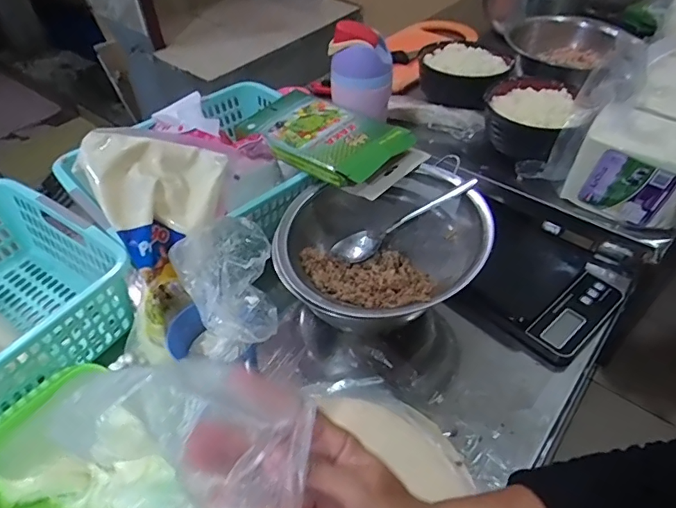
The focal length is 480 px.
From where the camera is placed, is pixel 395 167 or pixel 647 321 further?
pixel 647 321

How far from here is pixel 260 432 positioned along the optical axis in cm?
25.5

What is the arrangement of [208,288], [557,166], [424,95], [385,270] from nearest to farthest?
1. [208,288]
2. [385,270]
3. [557,166]
4. [424,95]

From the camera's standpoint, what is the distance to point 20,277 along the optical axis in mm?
581

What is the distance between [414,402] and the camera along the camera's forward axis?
45.9 centimetres

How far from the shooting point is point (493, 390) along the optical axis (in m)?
0.48

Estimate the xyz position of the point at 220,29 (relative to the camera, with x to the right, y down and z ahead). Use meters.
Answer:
(-0.403, -0.770, 1.657)

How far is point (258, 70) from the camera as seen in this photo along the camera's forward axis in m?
1.50

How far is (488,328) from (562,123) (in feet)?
0.88

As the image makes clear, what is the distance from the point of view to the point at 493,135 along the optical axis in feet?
2.09

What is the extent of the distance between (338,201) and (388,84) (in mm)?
172

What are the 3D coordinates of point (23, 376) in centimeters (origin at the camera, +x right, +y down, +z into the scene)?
(-28.6, 11.1, 43.7)

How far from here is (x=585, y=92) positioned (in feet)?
1.84

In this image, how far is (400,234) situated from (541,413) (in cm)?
23.2

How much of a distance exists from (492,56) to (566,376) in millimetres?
485

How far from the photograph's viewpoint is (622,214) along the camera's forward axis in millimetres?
559

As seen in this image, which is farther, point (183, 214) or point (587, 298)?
point (587, 298)

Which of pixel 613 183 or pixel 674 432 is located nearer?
pixel 613 183

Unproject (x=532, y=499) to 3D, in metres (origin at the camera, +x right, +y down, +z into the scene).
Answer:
(0.126, 0.159, 0.312)

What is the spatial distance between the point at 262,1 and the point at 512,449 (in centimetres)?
182.6

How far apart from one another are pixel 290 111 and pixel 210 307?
0.31m

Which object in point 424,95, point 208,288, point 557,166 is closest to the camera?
point 208,288

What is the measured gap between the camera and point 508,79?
2.226 ft
